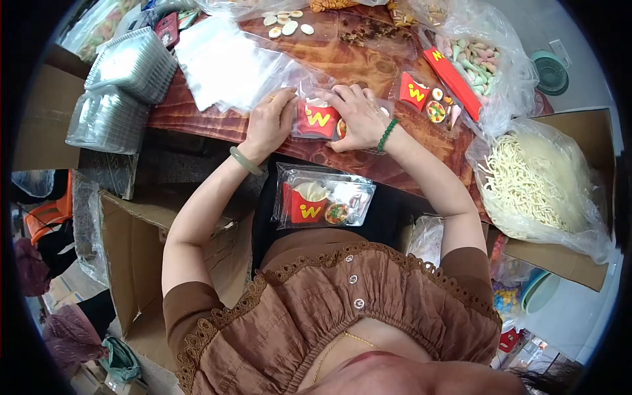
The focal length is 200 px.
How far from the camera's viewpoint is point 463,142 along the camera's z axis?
16.65 inches

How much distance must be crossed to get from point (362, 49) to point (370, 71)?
0.218 ft

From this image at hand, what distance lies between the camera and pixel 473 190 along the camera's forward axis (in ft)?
1.45

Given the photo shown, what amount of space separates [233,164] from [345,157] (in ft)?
0.70

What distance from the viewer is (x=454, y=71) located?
0.36 metres

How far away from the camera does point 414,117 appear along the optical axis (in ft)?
1.31

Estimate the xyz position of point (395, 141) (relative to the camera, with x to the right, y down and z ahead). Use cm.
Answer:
(12.0, -9.7, 30.2)

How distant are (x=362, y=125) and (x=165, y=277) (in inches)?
15.54

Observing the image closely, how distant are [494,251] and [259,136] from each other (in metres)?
1.49

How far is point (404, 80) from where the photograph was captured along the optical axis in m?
0.36

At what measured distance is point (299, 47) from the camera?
35.3 cm

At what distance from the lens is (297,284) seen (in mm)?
223

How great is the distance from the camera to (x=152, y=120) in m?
0.33

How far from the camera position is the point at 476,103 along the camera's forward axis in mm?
385

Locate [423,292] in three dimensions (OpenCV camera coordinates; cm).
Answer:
(11.3, 10.0, 18.5)

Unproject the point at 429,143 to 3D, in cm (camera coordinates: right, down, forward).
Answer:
(25.5, -13.7, 41.2)

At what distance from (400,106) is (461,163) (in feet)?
0.75
